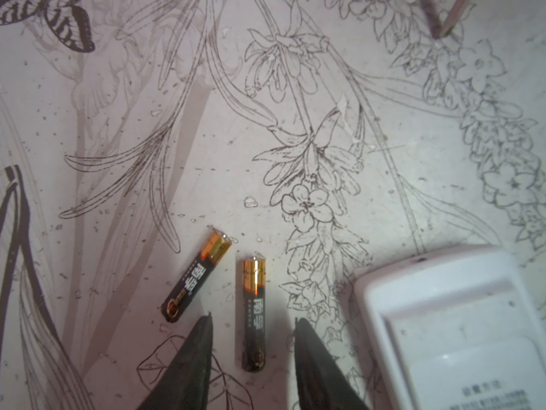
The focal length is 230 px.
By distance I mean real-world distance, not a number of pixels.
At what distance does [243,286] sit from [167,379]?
4.4 centimetres

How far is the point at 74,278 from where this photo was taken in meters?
0.113

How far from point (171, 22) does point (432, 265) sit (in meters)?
0.167

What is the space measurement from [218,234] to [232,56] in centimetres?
8.7

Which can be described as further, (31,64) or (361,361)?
(31,64)

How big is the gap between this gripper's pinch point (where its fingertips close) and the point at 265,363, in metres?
0.022

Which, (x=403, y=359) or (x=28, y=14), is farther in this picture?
(x=28, y=14)

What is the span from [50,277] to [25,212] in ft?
0.127

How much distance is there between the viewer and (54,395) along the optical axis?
109 mm

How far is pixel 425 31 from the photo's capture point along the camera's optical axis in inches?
4.49

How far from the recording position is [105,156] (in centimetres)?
11.8

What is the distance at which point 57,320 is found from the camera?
11.2 centimetres

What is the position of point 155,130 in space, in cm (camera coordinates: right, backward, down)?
(-6.4, -11.7, -3.8)

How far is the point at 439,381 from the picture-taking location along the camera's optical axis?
8.8 centimetres

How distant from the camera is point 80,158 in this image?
11.8 cm

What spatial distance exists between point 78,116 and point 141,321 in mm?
111

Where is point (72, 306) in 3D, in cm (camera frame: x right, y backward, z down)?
(-10.5, -11.2, 5.0)

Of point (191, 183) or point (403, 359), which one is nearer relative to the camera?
point (403, 359)

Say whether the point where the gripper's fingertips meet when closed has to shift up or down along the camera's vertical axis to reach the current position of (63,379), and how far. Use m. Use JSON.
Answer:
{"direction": "down", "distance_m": 0.034}

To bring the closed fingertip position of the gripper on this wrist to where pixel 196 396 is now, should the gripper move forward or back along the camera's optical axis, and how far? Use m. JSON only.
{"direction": "back", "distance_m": 0.020}

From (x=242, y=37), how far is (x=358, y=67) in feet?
0.201

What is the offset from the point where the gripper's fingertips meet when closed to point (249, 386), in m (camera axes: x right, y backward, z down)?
(-0.001, -0.011, 0.028)

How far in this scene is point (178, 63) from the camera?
0.120m

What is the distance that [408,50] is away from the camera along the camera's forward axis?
11.4cm

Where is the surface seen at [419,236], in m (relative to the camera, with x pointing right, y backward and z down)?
(0.063, -0.107, 0.013)
